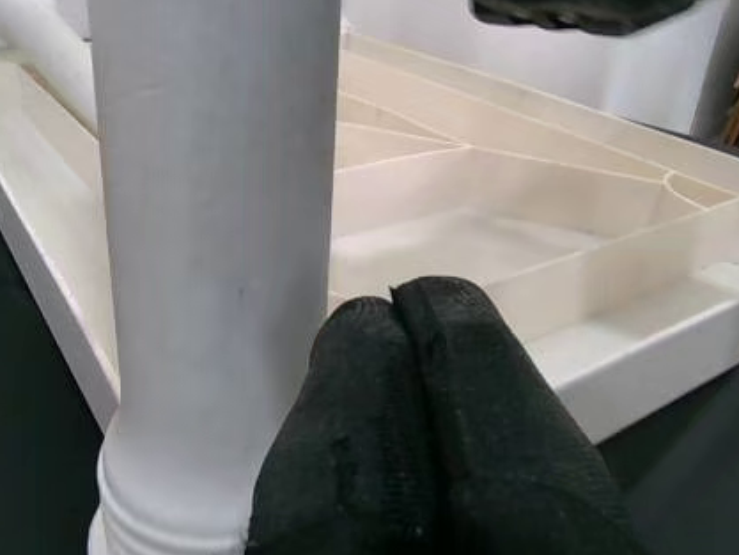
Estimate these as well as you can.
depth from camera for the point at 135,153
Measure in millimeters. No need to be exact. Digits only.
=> 97
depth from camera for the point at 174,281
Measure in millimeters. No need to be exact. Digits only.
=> 102
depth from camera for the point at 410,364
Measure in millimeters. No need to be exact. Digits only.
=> 75
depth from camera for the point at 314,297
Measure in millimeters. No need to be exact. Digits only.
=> 111
